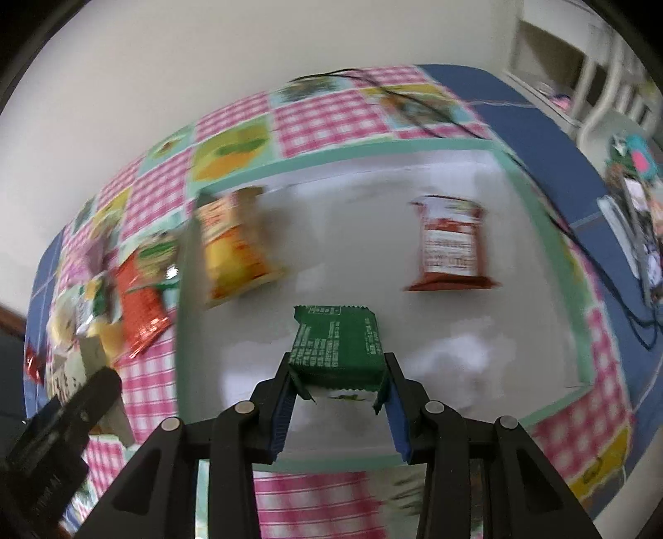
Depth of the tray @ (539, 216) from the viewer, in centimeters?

It's 15.3 cm away.

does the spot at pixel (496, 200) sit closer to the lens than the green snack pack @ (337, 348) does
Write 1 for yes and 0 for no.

0

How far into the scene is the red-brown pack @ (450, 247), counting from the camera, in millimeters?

It's 151 mm away.

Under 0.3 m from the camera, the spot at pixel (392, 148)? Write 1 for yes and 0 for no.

1

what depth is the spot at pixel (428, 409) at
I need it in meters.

Close to 0.074 m.

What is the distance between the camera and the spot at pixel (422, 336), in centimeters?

The camera is 16.0 cm from the spot at pixel (422, 336).

